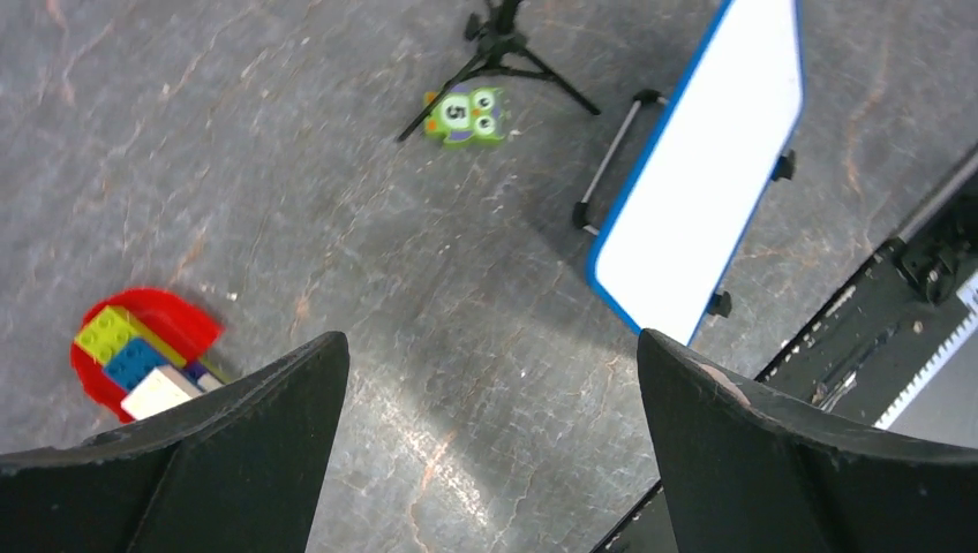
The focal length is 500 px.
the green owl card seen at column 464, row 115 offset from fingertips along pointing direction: 30.9 cm.
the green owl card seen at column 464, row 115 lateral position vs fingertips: Left: 2.5 cm.
